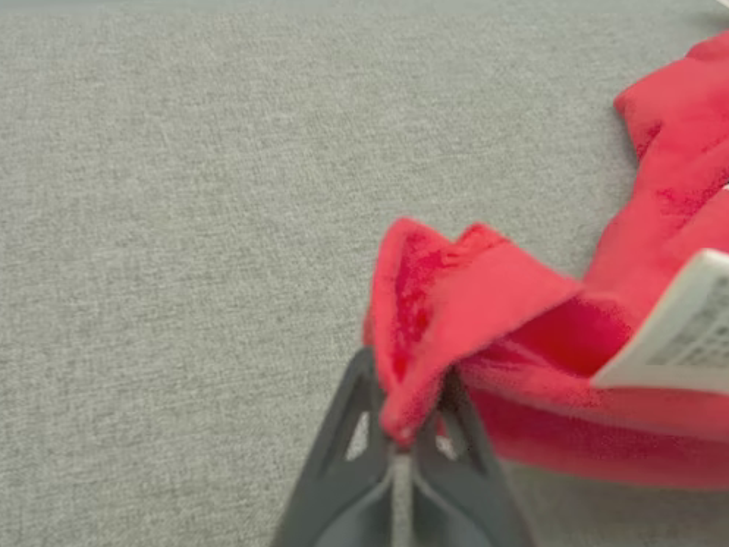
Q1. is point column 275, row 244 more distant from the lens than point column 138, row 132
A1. no

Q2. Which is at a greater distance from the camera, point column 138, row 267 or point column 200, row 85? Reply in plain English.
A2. Point column 200, row 85 is the more distant one.

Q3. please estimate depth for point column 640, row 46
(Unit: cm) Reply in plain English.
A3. Around 34.5cm.

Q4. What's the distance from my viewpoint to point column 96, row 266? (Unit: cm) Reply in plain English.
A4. The depth is 21.7cm.

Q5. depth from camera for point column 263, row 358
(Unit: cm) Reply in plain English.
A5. 19.9cm or so.

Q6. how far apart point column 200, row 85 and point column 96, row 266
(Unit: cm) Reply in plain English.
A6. Just about 10.4cm.

